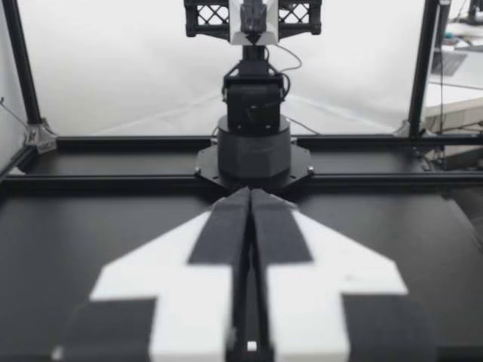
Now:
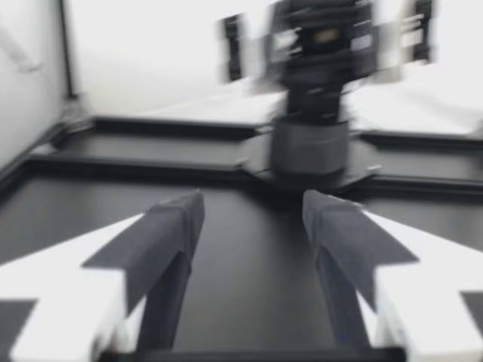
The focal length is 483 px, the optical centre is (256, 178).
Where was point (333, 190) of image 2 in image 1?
[275, 190]
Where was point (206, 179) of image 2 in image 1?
[167, 189]
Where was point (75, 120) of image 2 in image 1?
[39, 143]
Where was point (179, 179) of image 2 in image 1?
[143, 191]
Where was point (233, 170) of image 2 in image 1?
[194, 177]
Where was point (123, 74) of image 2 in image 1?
[81, 97]
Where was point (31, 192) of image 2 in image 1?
[8, 213]
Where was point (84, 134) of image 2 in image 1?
[49, 156]
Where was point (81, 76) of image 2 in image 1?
[42, 102]
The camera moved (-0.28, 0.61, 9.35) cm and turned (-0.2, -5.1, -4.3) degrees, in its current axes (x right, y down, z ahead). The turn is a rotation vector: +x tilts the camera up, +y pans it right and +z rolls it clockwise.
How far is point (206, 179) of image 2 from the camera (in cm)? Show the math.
Match in image 1: (167, 189)
Lens distortion: small
With the camera's turn undone = (167, 189) rotated by (0.2, 5.1, 4.3) degrees = (210, 182)
Shift in x = 210 - 206 = 4 px, too small to triangulate
Estimated depth: about 68.6 cm
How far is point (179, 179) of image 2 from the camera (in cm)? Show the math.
Match in image 1: (143, 191)
Lens distortion: small
With the camera's turn undone = (143, 191) rotated by (0.2, 5.1, 4.3) degrees = (187, 182)
Shift in x = 187 - 179 = 8 px, too small to triangulate
Estimated depth: about 68.7 cm
